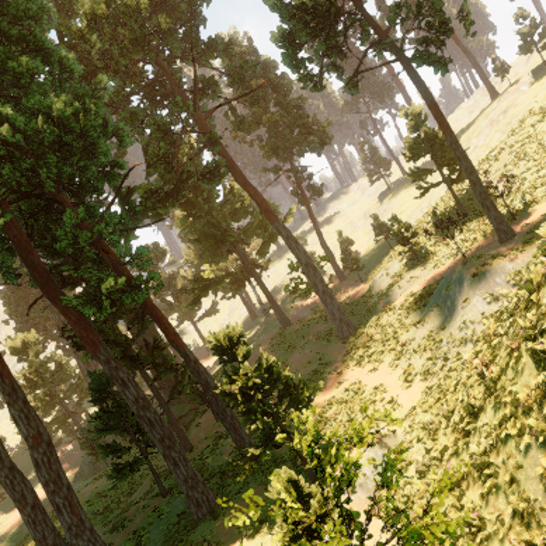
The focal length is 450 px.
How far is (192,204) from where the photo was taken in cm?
3580

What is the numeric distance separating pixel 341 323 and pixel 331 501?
19322 mm

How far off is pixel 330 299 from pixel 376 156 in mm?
40096

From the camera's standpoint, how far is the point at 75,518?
58.1 feet

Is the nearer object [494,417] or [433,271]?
[494,417]

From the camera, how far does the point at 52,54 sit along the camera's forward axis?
66.7 feet

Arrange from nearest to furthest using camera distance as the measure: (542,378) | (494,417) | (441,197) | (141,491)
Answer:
(542,378), (494,417), (141,491), (441,197)

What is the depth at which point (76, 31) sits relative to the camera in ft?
78.4

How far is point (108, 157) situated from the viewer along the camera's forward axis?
66.7 ft

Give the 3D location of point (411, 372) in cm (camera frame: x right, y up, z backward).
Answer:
(592, -418, -1828)

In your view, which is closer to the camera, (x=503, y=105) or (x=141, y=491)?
(x=141, y=491)

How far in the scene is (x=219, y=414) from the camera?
19.6 metres

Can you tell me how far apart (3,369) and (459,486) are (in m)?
15.8

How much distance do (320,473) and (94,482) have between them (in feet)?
102

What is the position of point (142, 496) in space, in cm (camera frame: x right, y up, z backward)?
(-612, -1089, -2345)

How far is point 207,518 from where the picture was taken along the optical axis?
686 inches

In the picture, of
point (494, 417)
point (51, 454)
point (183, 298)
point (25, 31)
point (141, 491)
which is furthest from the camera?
point (183, 298)

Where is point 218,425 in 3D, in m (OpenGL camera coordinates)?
(-2.96, -8.96, -27.39)

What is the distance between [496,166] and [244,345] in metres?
26.9

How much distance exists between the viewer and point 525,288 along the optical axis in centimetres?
1020

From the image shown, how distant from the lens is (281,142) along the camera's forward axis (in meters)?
43.4

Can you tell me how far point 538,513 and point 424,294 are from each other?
16.1m

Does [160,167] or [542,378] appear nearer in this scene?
[542,378]
